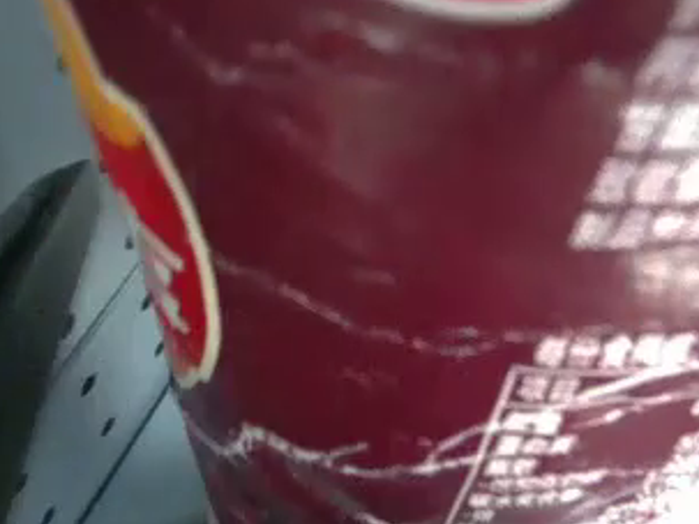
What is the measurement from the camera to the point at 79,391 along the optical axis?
5.96 inches

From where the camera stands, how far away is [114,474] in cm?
18.7

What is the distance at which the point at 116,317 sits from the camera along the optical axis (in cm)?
15.6

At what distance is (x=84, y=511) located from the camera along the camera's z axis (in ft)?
0.581

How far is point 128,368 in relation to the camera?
0.560 ft

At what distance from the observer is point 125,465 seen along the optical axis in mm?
189
